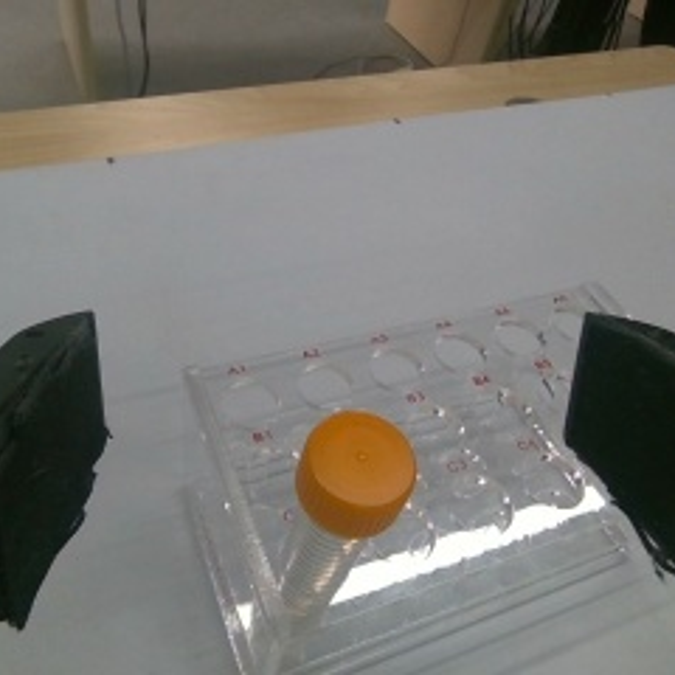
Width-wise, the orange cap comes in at 2 centimetres.
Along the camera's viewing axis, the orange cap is 11 centimetres out.
